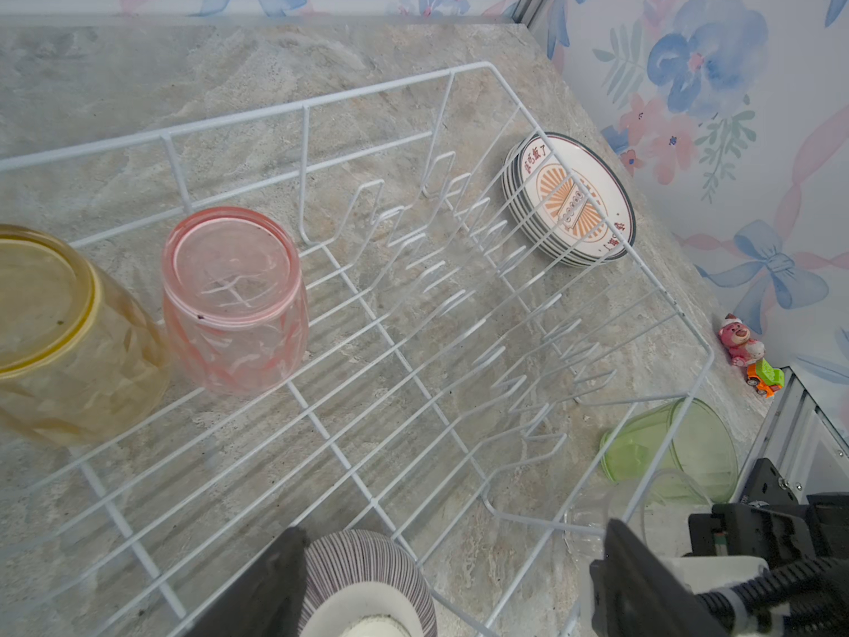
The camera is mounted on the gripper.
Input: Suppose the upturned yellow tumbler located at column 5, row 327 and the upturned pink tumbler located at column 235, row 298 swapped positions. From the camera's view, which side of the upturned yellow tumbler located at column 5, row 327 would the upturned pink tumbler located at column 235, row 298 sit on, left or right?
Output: left
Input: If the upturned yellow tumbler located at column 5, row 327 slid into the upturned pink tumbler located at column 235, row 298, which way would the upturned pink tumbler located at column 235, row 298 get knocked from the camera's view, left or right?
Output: right
